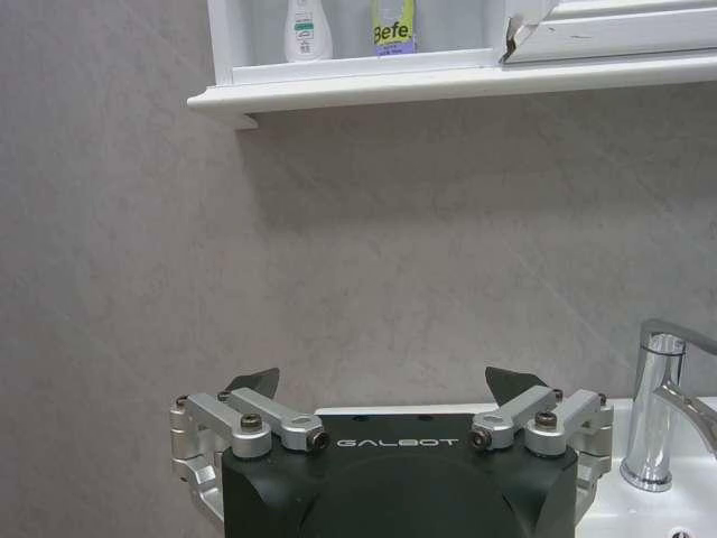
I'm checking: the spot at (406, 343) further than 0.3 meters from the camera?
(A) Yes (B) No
(A)
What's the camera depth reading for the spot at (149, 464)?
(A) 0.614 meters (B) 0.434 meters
(B)
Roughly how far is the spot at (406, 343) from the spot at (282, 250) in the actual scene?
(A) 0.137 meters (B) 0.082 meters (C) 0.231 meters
(A)
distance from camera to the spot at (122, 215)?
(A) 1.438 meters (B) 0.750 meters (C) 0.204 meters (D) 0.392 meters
(D)
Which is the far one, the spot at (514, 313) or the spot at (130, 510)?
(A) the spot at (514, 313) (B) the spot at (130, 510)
(B)
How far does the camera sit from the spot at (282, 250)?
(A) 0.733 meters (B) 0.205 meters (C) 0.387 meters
(C)
